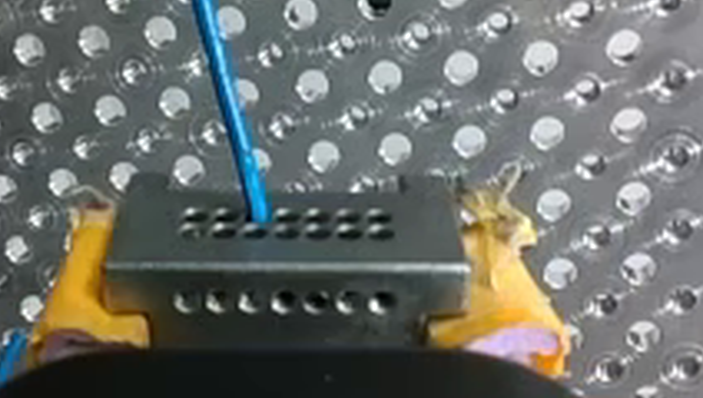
<question>Depth-wise, which is further back, the surface at (329,11) or the surface at (379,220)? Format: JSON</question>
<answer>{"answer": "surface at (329,11)"}</answer>
<question>What's the straight distance from the surface at (24,31) over to the surface at (532,194) in m? Round it. Format: JSON</question>
<answer>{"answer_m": 0.16}</answer>
<question>How far is the surface at (24,31) from me, looking through this camera in m? Round it. Format: JSON</question>
<answer>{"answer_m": 0.30}</answer>
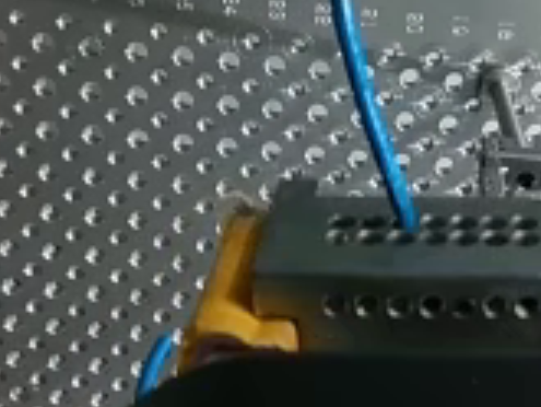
<question>What's the straight distance from the surface at (18,310) over to the surface at (1,323) in m? Round it. Format: JSON</question>
<answer>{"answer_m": 0.01}</answer>
<question>How far is the surface at (372,162) from me, looking through this camera in m? Round it. Format: JSON</question>
<answer>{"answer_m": 0.46}</answer>
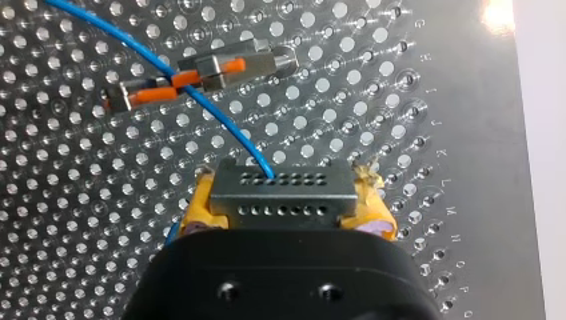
<question>What's the straight distance from the surface at (75,252) over to the surface at (550,271) in m? Round it. Format: JSON</question>
<answer>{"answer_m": 0.38}</answer>
<question>How far is the surface at (321,60) from me, looking through this camera in m? Round it. Format: JSON</question>
<answer>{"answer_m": 0.28}</answer>
